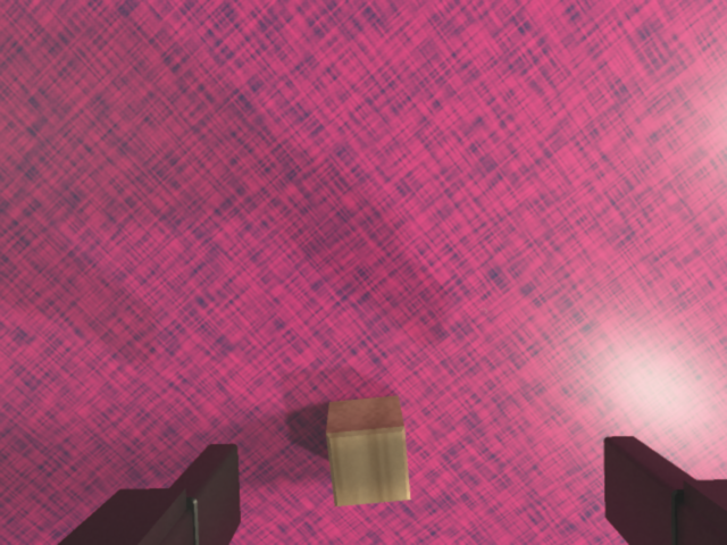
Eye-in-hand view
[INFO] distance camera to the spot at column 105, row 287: 18.2cm
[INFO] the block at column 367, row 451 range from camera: 16.9cm
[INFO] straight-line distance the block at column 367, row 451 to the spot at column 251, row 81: 14.2cm
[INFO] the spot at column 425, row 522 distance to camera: 20.7cm
